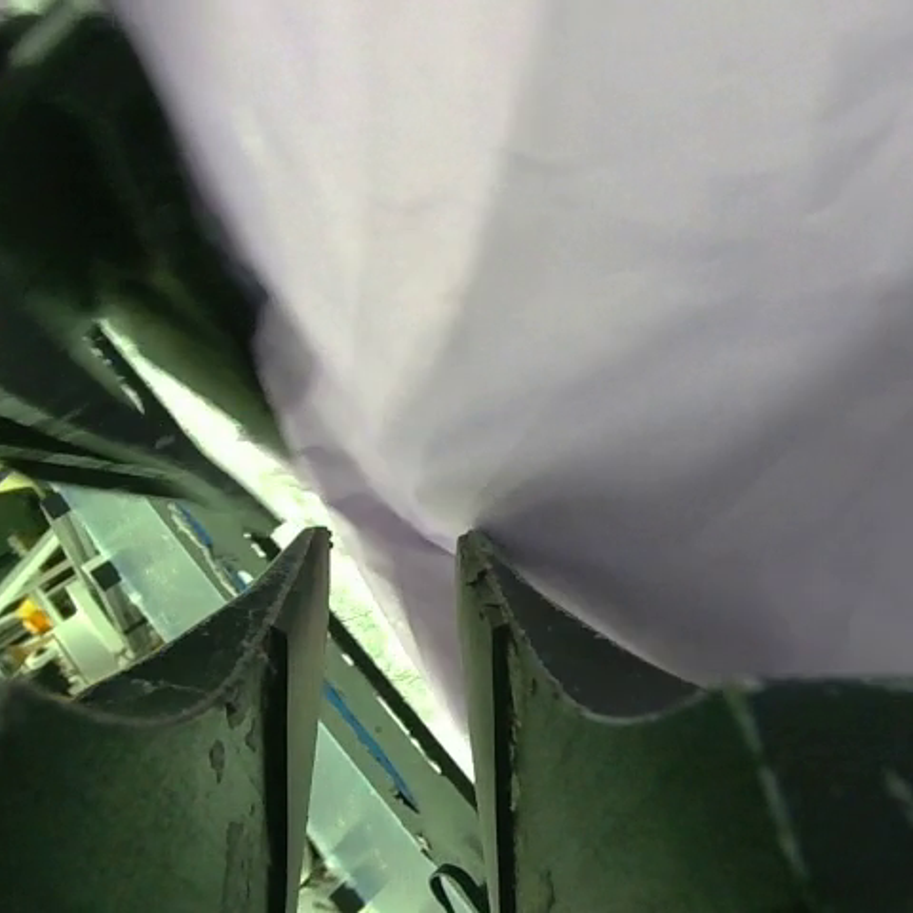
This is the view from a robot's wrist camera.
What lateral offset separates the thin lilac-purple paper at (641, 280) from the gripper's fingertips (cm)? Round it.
Right by 4 centimetres.
